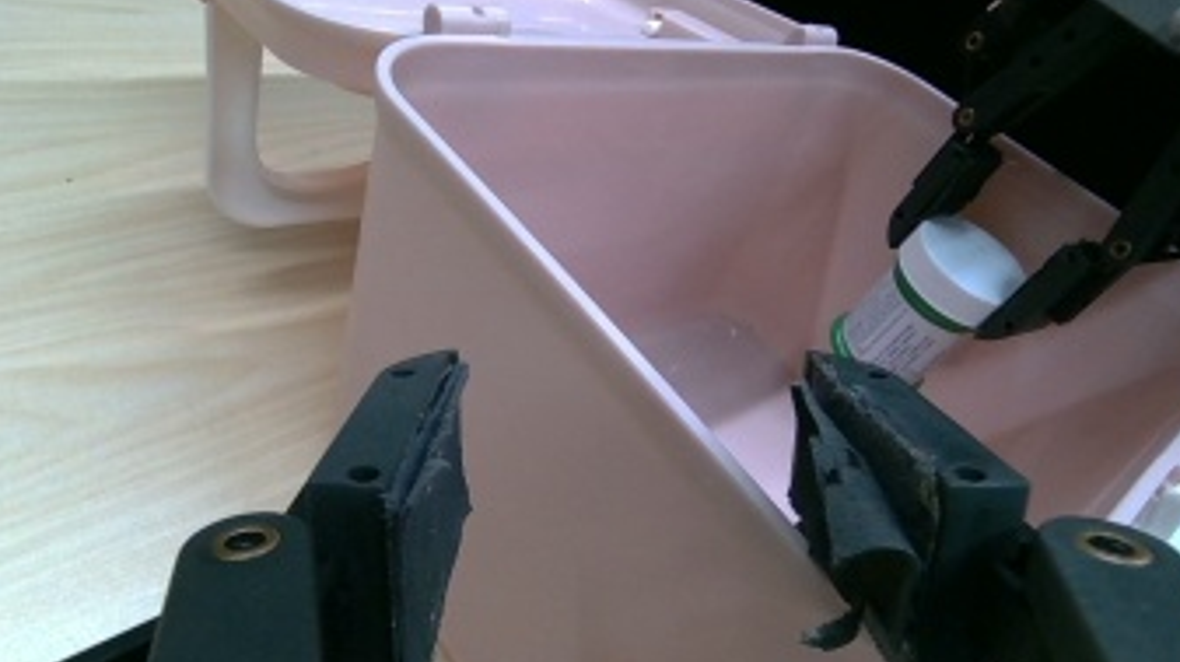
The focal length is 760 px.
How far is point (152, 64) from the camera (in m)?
0.355
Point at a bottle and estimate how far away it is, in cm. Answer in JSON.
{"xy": [957, 274], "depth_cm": 23.9}
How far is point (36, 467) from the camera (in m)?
0.204
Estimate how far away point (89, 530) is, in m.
0.196
